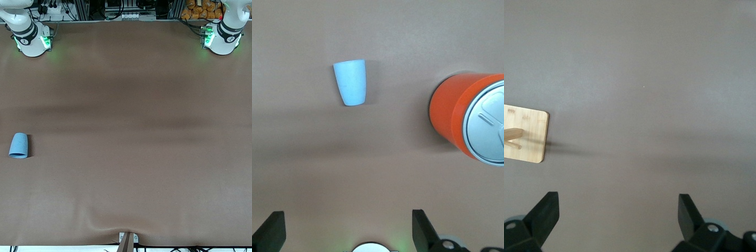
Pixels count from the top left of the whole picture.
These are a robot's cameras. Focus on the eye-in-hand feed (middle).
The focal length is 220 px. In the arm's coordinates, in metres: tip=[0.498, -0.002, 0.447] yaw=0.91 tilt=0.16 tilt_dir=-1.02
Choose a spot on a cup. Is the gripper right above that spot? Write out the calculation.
Cup: pixel (484, 120)
Where the gripper would land: (366, 113)
Offset right in the picture ≈ 0.221 m
Offset up in the picture ≈ 0.022 m, ignoring height (the point only appears below the landing spot because of the viewpoint)
Picture right, in the arm's axes = (cos(yaw), sin(yaw)) = (cos(0.91), sin(0.91)) = (0.614, 0.790)
Picture up, in the arm's axes = (-sin(yaw), cos(yaw)) = (-0.790, 0.614)
Move = offset right × picture right + offset up × picture up = 0.221 × (0.614, 0.790) + 0.022 × (-0.790, 0.614) = (0.118, 0.188) m
Target = tip + move = (0.498, -0.002) + (0.118, 0.188) = (0.616, 0.186) m
Distance to move = √(0.118² + 0.188²) = 0.222 m
Lined up (within 0.02 m)? 0.222 ≥ 0.02, so no
